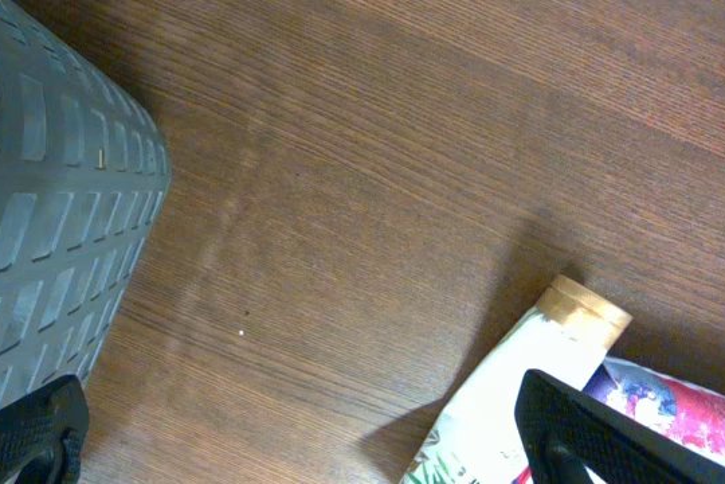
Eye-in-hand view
According to the camera on the gripper, do we move up or down to point at the grey basket at (22, 168)?
(a) down
(b) up
Answer:
b
How much lateral travel brings the tool tip in line with the grey basket at (22, 168)?
(a) 8.0 cm to the left
(b) 8.0 cm to the right
Answer:
a
In 3D, how far are the fingertips from the tube at (559, 342)?
(a) 47.9 cm
(b) 23.6 cm
Answer:
b
Please tell me the depth of the grey basket at (22, 168) as seen from the camera.
(a) 21.7 cm
(b) 7.0 cm
(c) 12.4 cm
(d) 38.0 cm
Answer:
c
